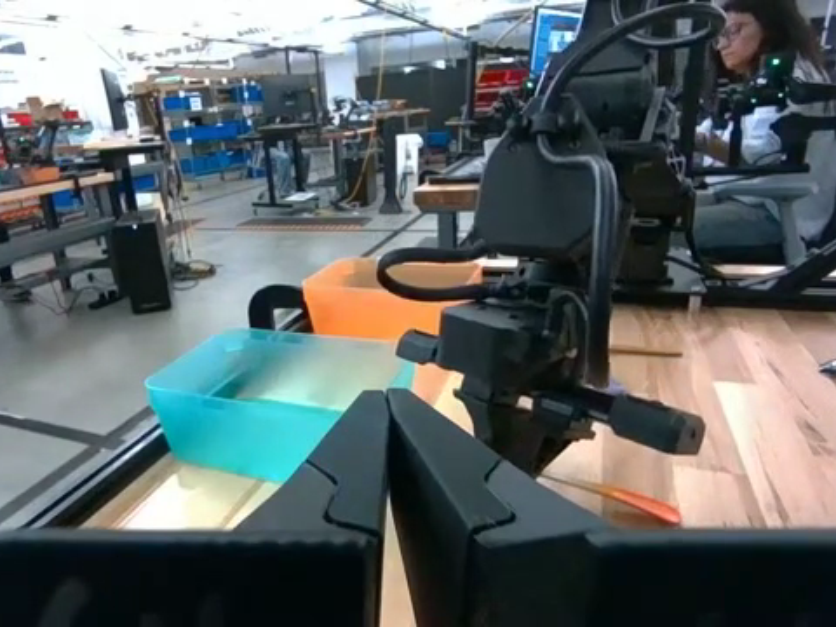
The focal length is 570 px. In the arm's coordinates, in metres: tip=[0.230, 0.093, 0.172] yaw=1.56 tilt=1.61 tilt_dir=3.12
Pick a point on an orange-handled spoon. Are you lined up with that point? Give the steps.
Orange-handled spoon: at (647, 505)
Spot straight below the gripper: below the picture
Error right in the picture ~ 0.162 m
Error up in the picture ~ 0.189 m
Picture right, in the arm's axes = (cos(yaw), sin(yaw)) = (cos(1.56), sin(1.56)) = (0.011, 1.000)
Picture up, in the arm's axes = (-sin(yaw), cos(yaw)) = (-1.000, 0.011)
Move = error right * picture right + error up * picture up = 0.162 * (0.011, 1.000) + 0.189 * (-1.000, 0.011) = (-0.187, 0.164) m
New position = tip + move = (0.230, 0.093) + (-0.187, 0.164) = (0.043, 0.257) m
Length of the move = sqrt((-0.187)**2 + 0.164**2) = 0.249 m
Lined up (within 0.02 m)? 0.249 >= 0.02, so no
